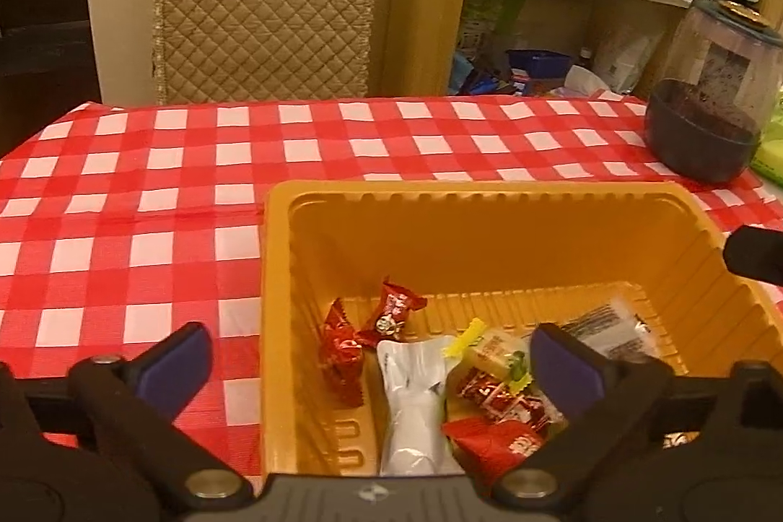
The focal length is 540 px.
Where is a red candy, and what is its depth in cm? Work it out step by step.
Location: (395, 303)
Edges: (380, 340), (407, 289)
Apparent size = √((407 − 380)² + (340 − 289)²) = 58 px
Physical size ≈ 3.1 cm
Distance from the camera = focal length × physical size / apparent size = 540 × 3.1 / 58 = 28.9 cm
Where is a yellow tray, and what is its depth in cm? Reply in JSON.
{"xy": [520, 258], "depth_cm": 31.4}
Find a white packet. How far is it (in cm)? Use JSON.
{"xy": [416, 368], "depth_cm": 24.7}
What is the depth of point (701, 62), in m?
0.40
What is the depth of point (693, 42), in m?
0.40
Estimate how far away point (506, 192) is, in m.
0.30
